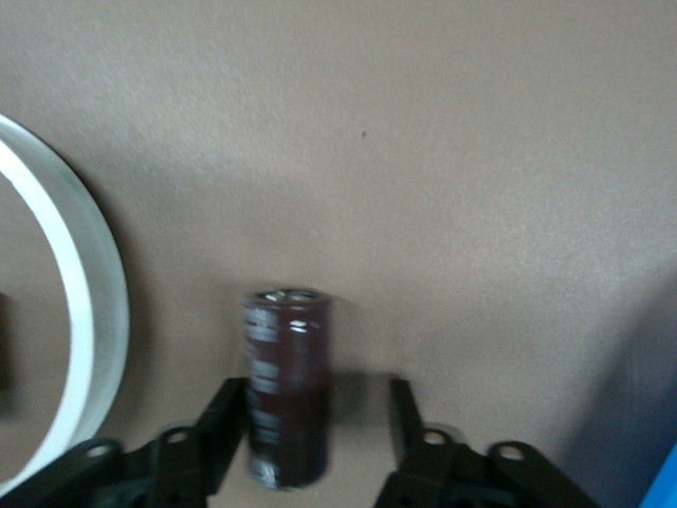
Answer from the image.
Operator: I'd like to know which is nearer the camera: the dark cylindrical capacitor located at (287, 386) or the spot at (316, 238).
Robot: The dark cylindrical capacitor located at (287, 386) sits closer.
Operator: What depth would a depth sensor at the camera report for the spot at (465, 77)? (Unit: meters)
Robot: 0.145 meters from the camera.
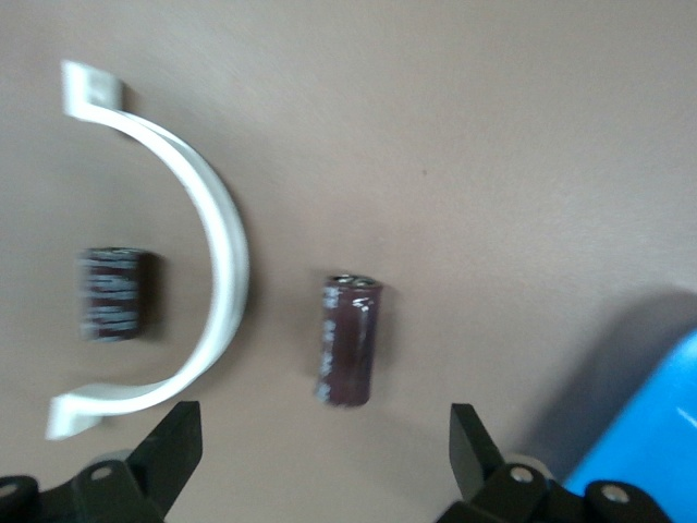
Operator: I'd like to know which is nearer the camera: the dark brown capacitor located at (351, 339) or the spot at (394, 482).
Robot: The dark brown capacitor located at (351, 339) sits closer.
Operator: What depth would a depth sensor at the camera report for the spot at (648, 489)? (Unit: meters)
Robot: 0.222 meters from the camera.
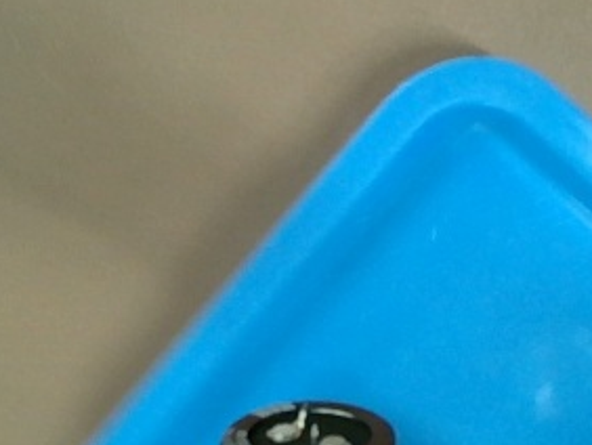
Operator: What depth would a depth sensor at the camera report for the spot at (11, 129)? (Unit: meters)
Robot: 0.310 meters from the camera.
